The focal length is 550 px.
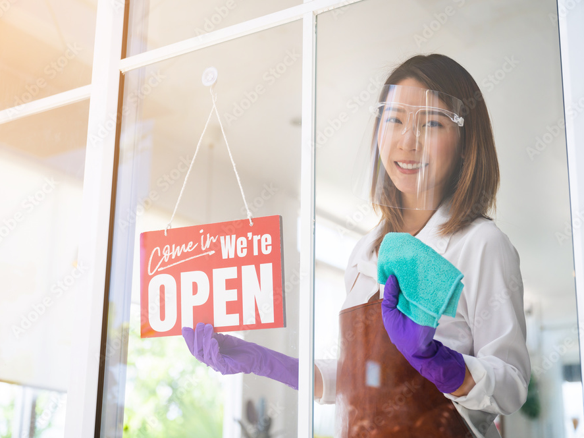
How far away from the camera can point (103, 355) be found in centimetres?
159

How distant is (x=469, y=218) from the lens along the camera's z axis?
1.12m

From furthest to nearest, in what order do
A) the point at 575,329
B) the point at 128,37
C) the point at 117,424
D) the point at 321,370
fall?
the point at 128,37 → the point at 117,424 → the point at 321,370 → the point at 575,329

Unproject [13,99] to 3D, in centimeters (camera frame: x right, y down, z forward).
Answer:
(-104, -44, 205)

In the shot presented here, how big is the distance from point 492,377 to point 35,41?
6.39ft

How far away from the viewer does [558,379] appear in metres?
1.00

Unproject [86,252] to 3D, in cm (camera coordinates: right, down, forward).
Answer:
(-62, 10, 166)

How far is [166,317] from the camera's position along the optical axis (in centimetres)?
149

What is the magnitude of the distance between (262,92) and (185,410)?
86cm

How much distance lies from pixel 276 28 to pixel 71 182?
2.81ft

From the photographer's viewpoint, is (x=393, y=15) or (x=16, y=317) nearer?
(x=393, y=15)

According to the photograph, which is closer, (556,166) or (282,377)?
(556,166)

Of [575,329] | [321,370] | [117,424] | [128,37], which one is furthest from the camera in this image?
[128,37]

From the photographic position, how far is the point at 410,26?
128 cm

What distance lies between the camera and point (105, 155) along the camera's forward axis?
171 centimetres

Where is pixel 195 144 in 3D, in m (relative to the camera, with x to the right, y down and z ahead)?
(-0.27, -0.21, 1.56)

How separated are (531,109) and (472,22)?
0.83 feet

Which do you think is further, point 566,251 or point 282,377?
point 282,377

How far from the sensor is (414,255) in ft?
3.41

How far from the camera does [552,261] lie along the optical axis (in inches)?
40.9

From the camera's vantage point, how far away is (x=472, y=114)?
1147 millimetres

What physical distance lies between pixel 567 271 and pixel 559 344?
0.14 metres

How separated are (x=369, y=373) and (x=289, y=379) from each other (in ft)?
0.73
